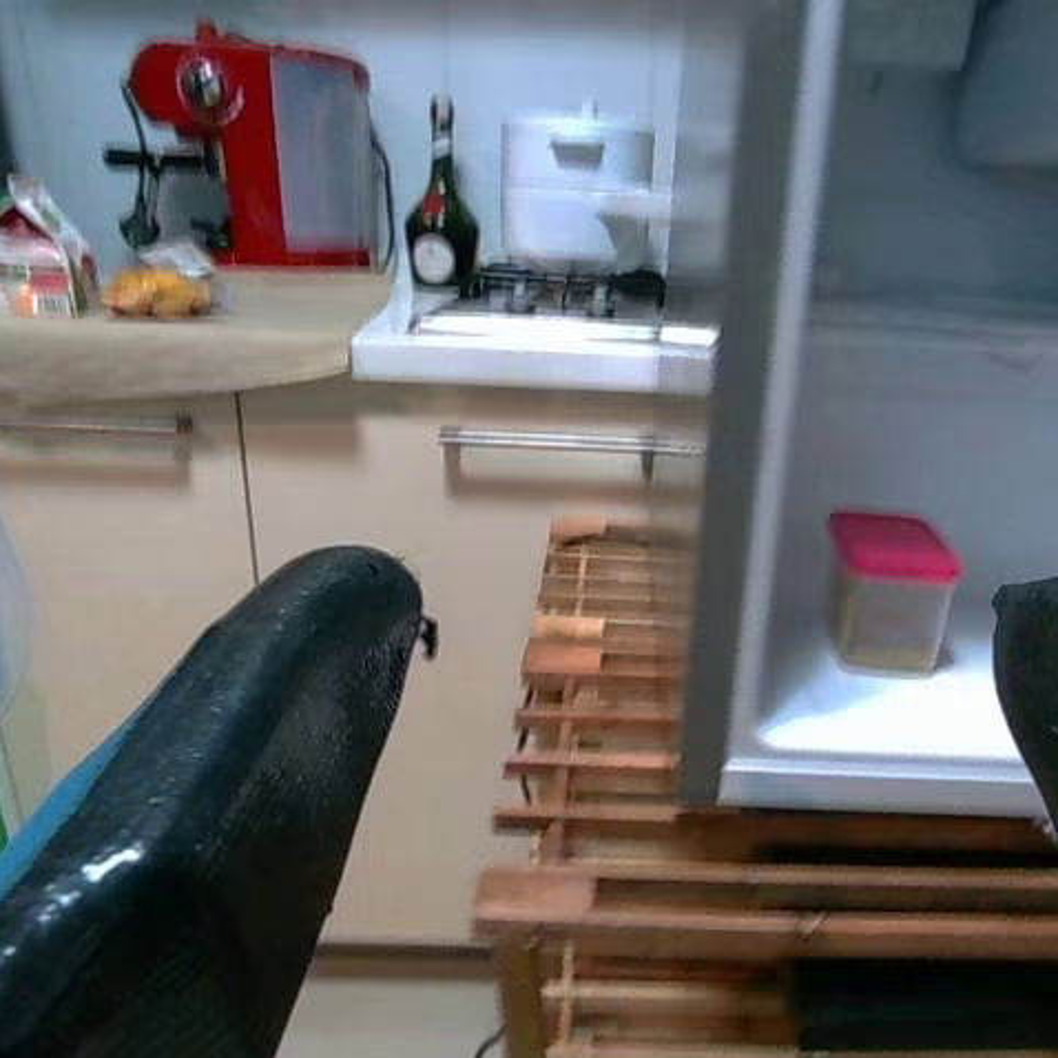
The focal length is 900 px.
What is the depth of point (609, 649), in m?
0.60
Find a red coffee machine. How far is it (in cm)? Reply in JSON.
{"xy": [273, 116], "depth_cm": 99.1}
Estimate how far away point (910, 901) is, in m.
0.39
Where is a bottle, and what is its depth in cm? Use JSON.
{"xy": [441, 231], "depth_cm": 113.5}
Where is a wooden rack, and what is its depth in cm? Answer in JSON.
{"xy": [647, 928], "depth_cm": 38.0}
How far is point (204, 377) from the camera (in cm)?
76.3
